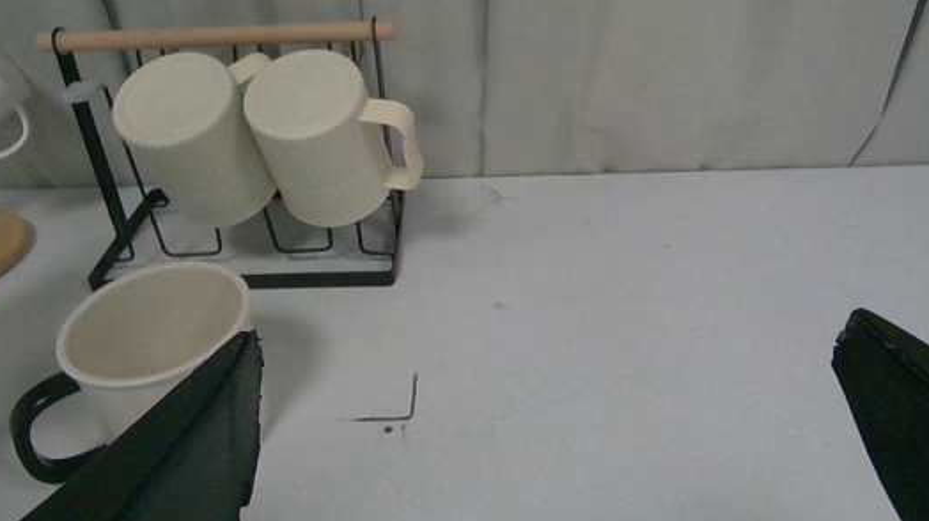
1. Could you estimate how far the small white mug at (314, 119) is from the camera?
424 mm.
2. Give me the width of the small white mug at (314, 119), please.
89 mm.
